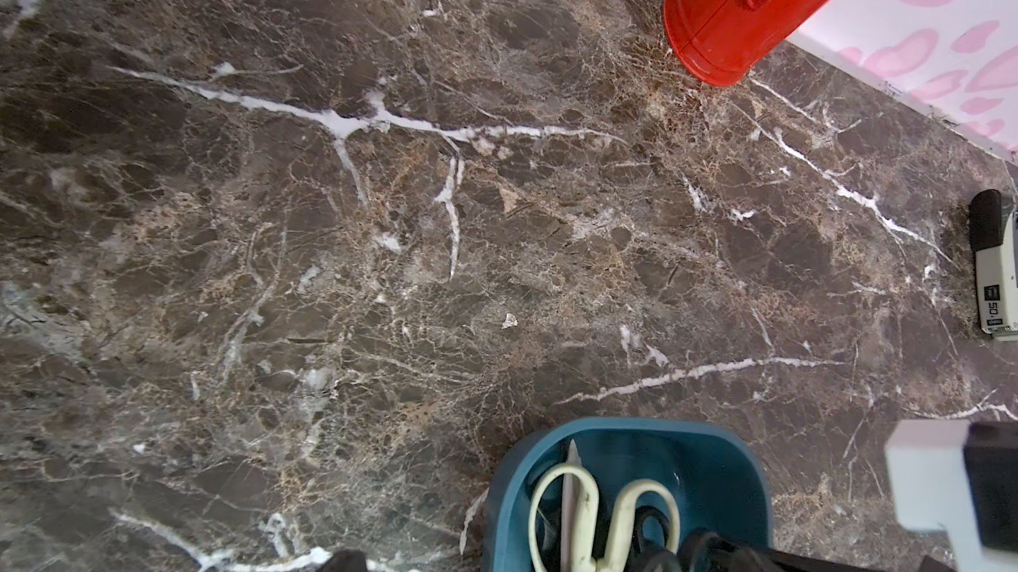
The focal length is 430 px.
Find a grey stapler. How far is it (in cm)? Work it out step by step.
Position in the image: (1006, 224)
Edge pixels: (1005, 200), (1005, 339)
Size in pixels = 339 - 200 = 139 px
True size ≈ 14.0 cm
Depth = focal length * true size / size in pixels = 430 * 14.0 / 139 = 43.3 cm
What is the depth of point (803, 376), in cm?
35.9
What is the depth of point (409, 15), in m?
0.27
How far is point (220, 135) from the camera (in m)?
0.22
